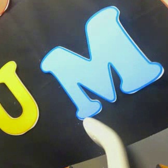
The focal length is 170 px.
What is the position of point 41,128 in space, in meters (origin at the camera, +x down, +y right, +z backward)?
(0.211, -0.186, -0.690)

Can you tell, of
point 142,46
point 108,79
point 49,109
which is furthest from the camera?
point 49,109

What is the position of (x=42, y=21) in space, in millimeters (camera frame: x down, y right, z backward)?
(-273, -164, -596)

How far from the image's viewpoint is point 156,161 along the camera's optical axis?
0.784 ft

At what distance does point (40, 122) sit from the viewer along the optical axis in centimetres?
68.6

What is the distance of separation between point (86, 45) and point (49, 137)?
1.495ft

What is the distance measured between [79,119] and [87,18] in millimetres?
425

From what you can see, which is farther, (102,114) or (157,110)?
(102,114)

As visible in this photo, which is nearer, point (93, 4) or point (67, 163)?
point (93, 4)

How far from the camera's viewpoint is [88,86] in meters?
0.598

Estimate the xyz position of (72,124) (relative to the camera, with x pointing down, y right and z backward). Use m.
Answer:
(0.182, -0.049, -0.654)

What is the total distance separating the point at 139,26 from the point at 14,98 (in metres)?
0.586

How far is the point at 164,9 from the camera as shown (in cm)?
46.2

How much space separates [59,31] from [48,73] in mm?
183

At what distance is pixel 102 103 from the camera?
0.597 meters

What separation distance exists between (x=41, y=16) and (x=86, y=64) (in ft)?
0.921

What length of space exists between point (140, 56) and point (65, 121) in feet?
1.313

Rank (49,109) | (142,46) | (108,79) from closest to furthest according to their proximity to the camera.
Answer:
1. (142,46)
2. (108,79)
3. (49,109)

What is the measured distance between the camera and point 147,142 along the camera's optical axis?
0.300 metres

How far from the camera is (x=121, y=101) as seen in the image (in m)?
0.574

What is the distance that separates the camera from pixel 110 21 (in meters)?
0.524

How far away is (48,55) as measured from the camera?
61.9 cm

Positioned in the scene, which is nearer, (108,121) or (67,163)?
(108,121)
